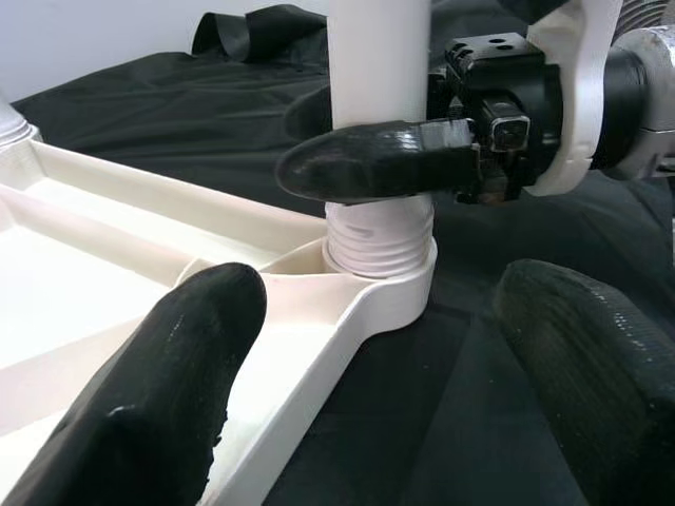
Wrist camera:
If I'm looking through this camera, how far away is point (213,248)? Answer in centimeters. Roughly is fine.
27
If I'm looking through this camera, how far away is point (602,53)? Answer in centimeters. Roughly is fine.
14
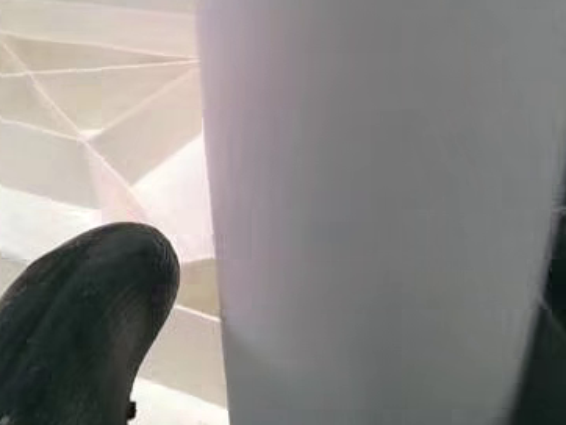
If I'm looking through this camera, how far away is point (274,36)? Answer in centimeters. Roughly is fine.
6
If I'm looking through this camera, how far away is point (288,388)? Answer in centimeters. Roughly is fine.
7
